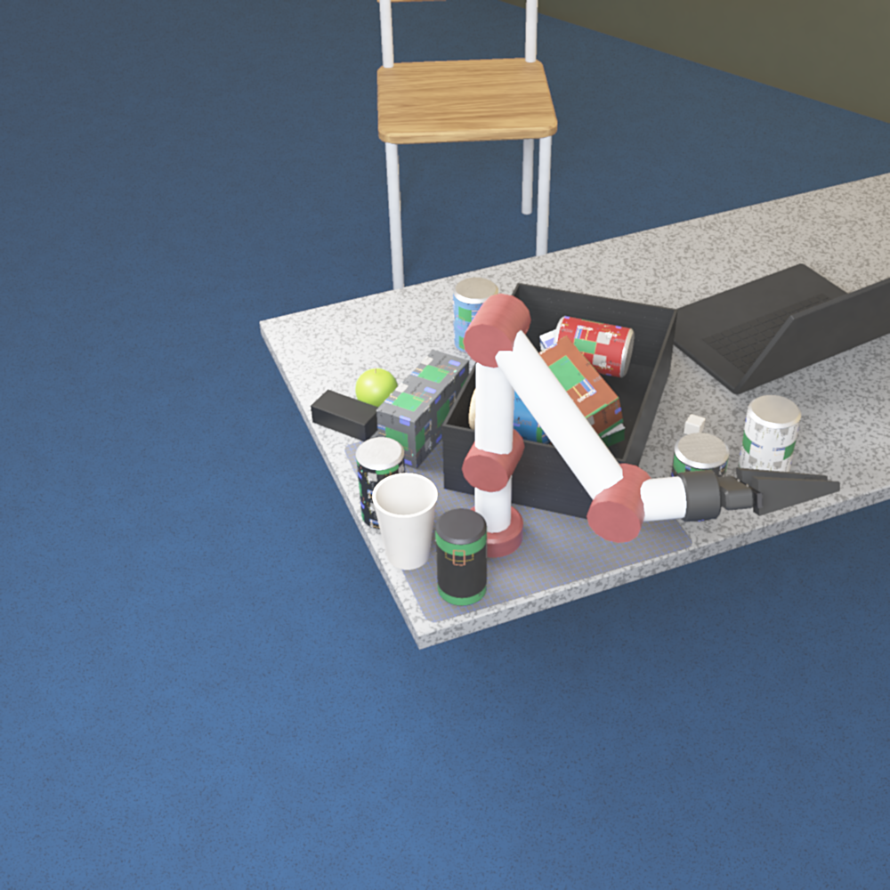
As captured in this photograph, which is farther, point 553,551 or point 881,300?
point 881,300

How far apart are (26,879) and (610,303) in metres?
1.330

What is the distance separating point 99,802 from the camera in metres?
2.160

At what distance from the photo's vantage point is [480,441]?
1.619 metres

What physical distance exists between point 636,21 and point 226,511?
270.4 centimetres

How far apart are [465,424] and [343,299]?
153.0 centimetres

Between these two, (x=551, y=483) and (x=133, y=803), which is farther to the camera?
(x=133, y=803)

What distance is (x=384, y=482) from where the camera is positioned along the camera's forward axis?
168.4cm

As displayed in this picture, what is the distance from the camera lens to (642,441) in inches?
72.52

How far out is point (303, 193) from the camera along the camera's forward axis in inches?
148.11

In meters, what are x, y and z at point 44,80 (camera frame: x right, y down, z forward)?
(-1.409, -1.280, 4.411)

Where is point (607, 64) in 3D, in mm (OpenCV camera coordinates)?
(572, -1339, 4419)

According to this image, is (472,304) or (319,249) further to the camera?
(319,249)

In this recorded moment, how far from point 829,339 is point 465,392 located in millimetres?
597

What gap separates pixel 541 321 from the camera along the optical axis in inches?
80.95

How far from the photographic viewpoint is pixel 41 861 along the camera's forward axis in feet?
6.813

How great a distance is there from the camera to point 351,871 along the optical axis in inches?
80.72
